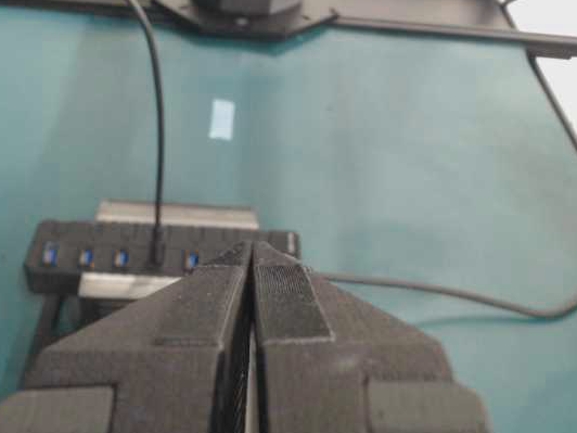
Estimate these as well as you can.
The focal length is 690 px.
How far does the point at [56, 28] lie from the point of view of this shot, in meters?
Somewhere near 0.661m.
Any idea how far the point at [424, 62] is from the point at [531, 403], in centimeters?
About 38.0cm.
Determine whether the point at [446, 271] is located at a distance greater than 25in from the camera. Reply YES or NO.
NO
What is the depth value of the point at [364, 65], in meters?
Its depth is about 0.670m.
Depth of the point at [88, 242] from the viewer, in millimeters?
That's 436mm.
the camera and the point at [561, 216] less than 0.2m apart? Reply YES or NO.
NO
